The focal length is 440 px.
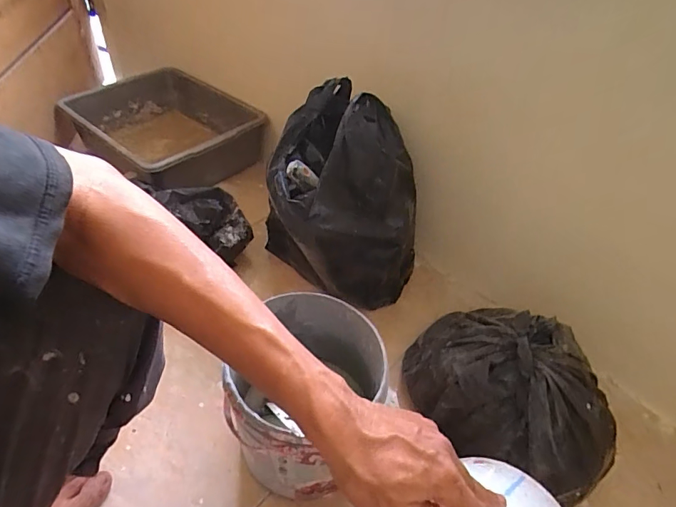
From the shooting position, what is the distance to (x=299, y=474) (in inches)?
18.84

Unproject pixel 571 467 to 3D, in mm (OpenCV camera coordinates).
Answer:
(248, 227, 481)

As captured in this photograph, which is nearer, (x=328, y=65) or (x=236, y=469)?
(x=236, y=469)

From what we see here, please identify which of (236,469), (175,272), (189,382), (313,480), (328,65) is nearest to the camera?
(175,272)

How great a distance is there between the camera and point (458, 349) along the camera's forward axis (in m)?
0.561

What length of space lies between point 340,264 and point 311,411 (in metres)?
0.370

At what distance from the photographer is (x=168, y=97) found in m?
1.050

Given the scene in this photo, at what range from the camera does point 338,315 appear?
1.709ft

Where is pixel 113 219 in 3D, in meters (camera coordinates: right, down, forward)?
(-0.143, -0.022, 0.281)

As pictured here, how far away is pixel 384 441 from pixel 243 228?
51.2cm

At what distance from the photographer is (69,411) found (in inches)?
12.14

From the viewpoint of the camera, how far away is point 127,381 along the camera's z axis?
1.108 ft

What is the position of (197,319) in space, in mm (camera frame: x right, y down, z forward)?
(-94, 44, 296)

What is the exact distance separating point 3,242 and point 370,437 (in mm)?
245

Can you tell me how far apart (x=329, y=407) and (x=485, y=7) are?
1.921 ft

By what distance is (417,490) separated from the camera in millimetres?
293

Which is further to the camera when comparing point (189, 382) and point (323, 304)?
point (189, 382)

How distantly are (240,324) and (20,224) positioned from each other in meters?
0.139

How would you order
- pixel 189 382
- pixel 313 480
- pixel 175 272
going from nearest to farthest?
1. pixel 175 272
2. pixel 313 480
3. pixel 189 382

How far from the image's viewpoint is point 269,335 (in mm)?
302

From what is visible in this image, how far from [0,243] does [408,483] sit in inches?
10.93

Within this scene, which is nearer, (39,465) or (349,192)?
(39,465)

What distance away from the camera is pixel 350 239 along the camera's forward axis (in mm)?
601
